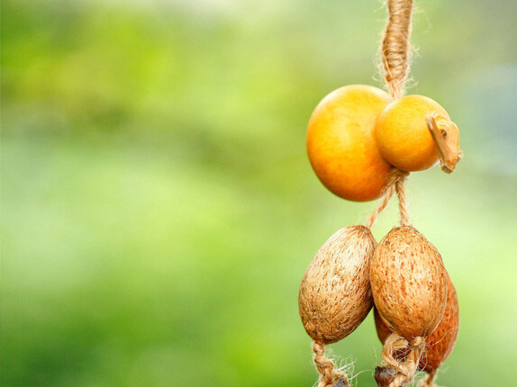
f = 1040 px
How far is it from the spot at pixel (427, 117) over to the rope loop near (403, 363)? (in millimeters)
I get 104 mm.
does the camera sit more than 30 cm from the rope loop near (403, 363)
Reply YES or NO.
YES
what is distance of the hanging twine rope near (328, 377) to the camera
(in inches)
Maybe 17.7 in.
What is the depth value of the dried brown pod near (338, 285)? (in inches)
Somewhere near 17.3 in.
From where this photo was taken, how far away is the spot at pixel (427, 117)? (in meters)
I'd say 0.437 m.
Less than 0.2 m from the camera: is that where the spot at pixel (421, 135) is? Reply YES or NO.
NO
